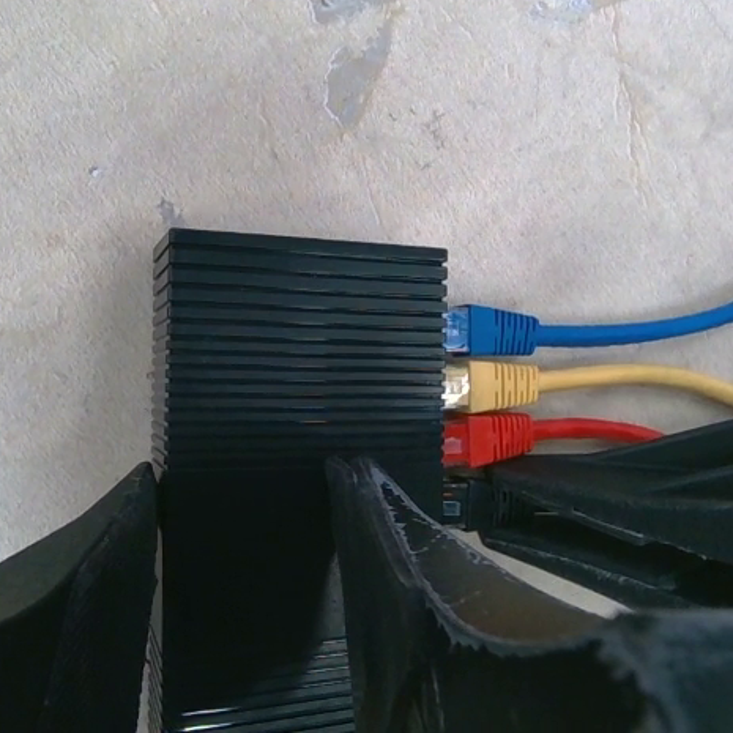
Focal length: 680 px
Operator: gripper pushed 0.06 m where it points... still short of the ribbed black box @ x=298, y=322?
Robot: Nope
Operator: Within 0.05 m, is the end effector aimed at the ribbed black box?
Robot: Yep
